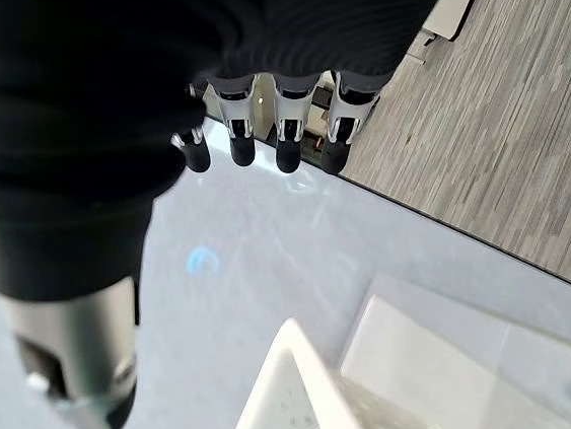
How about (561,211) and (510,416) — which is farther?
(561,211)

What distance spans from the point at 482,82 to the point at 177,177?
1.479 meters

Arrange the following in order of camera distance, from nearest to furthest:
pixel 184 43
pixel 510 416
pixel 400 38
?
pixel 184 43, pixel 400 38, pixel 510 416

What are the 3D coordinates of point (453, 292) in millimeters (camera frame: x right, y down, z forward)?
(232, 109, 456)

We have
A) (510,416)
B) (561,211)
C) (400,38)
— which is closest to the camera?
(400,38)

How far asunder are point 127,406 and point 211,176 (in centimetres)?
42.2

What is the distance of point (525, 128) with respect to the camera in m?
1.214

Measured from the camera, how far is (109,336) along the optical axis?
0.198 ft

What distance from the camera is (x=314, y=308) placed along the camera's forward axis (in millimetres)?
467

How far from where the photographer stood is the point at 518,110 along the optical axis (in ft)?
4.025

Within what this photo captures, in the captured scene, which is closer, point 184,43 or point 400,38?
point 184,43

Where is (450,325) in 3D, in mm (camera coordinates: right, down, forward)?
(223, 150, 443)

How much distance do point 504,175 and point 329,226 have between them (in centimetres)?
102.2

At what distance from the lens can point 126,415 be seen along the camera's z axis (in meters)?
0.073

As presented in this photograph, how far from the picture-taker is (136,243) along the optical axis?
0.193 ft

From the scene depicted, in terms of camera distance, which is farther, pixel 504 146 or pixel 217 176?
pixel 504 146

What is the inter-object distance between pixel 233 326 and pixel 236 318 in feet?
0.038

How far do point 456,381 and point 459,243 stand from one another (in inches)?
7.20

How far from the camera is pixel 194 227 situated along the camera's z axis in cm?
47.2

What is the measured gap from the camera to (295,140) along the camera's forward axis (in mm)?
174

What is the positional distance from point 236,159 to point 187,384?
1.383ft

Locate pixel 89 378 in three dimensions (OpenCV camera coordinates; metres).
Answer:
(-0.039, 0.033, 0.061)

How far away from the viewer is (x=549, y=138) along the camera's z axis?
120.1 centimetres
